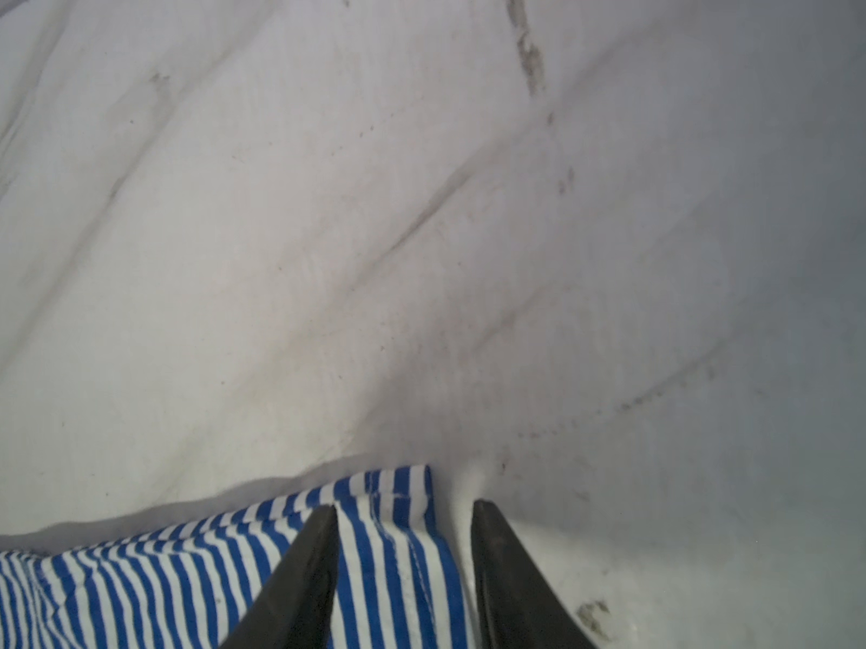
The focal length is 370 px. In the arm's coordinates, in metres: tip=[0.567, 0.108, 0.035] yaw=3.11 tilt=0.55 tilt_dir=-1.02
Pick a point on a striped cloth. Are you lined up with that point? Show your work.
Striped cloth: pixel (159, 589)
Where the gripper would land: (409, 501)
Gap right in the picture ≈ -0.100 m
Gap up in the picture ≈ -0.047 m
Picture right, in the arm's axes = (cos(yaw), sin(yaw)) = (cos(3.11), sin(3.11)) = (-1.000, 0.032)
Picture up, in the arm's axes = (-sin(yaw), cos(yaw)) = (-0.032, -1.000)
Move = gap right × picture right + gap up × picture up = -0.100 × (-1.000, 0.032) + (-0.047) × (-0.032, -1.000) = (0.102, 0.044) m
Target = tip + move = (0.567, 0.108) + (0.102, 0.044) = (0.669, 0.152) m
Length of the move = √(0.102² + 0.044²) = 0.111 m
Lined up (within 0.02 m)? 0.111 ≥ 0.02, so no
